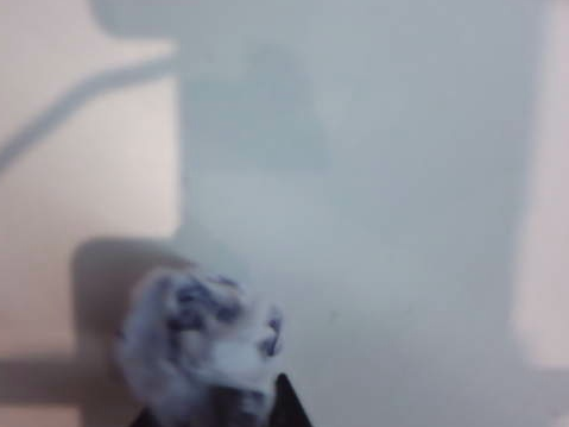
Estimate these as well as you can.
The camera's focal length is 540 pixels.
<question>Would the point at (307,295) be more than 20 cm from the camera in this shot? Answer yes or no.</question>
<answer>no</answer>
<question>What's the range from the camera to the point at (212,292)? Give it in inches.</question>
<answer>roughly 3.9 in</answer>
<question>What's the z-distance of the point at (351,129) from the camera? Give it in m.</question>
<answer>roughly 0.108 m</answer>
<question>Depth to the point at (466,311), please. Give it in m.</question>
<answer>roughly 0.120 m</answer>
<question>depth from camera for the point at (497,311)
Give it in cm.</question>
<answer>roughly 12.0 cm</answer>
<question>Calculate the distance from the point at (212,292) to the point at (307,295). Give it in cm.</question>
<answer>roughly 2.7 cm</answer>
